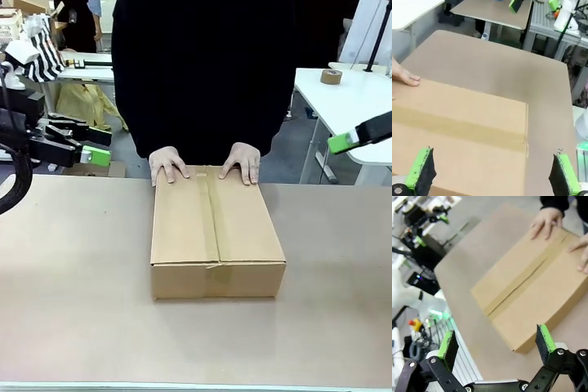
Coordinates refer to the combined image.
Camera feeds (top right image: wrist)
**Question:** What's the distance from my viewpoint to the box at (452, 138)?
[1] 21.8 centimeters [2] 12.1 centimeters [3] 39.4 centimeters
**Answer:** 3

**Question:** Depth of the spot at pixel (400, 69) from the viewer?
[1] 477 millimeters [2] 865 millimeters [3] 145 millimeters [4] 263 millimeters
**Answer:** 1

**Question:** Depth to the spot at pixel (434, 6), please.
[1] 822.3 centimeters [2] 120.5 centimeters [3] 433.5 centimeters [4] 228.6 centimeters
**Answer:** 2

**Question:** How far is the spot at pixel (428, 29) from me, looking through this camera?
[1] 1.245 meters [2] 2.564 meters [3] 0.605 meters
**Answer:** 2

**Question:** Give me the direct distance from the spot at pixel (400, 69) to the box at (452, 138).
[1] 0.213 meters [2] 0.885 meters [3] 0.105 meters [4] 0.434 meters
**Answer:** 1

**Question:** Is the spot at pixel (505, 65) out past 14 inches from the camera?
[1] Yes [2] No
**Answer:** 1

